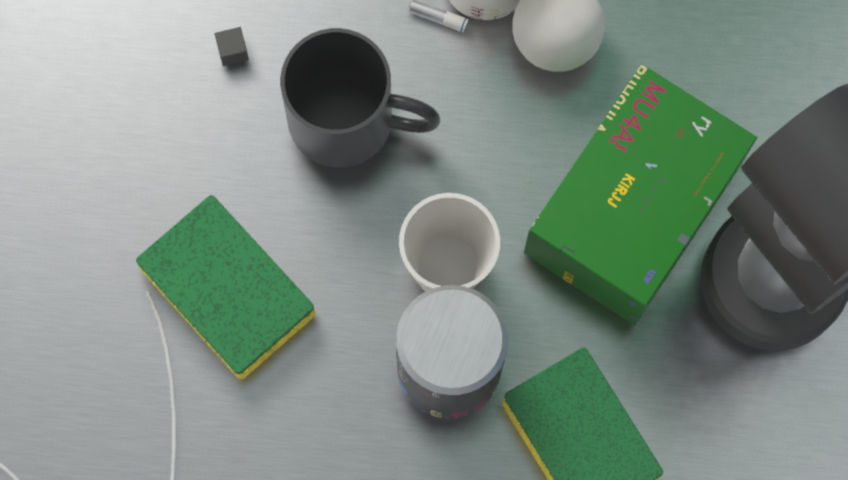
In this photo, does the battery seen at (x=438, y=15) lie less than 3 metres from the point the shot was taken from? True or false?
true
Please tell me the depth of pixel (x=94, y=445) as seen from the camera. Answer in m. Round it.
1.5 metres
Camera-to-sponge seen at (x=226, y=286) range? Answer in m. Round it.
1.5 metres
